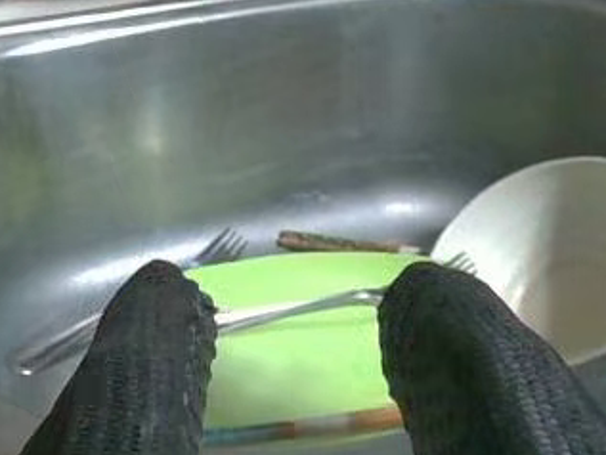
1. So how far away from us is pixel (x=555, y=295) in this picture? Use mm. Number only.
533
2. From where this photo was taken, how far away is pixel (x=37, y=301)? Use mm. Number only.
467
3. please estimate depth for pixel (x=41, y=90)
Use mm. Number only.
449
4. Compare the depth of pixel (x=52, y=58) and pixel (x=585, y=438); which is closer to the camera?
pixel (x=585, y=438)
5. Between pixel (x=41, y=90) and pixel (x=585, y=438), how far is it? Use mm. Number only.
433
6. What's the distance to pixel (x=236, y=129) from the camera position? Use mm. Number only.
541
7. Please determine how far apart pixel (x=555, y=295) and pixel (x=236, y=129) are. Use mm. Number only.
245
8. In this image, is pixel (x=136, y=448) over 36 mm away from the camera? (Y/N)
Y
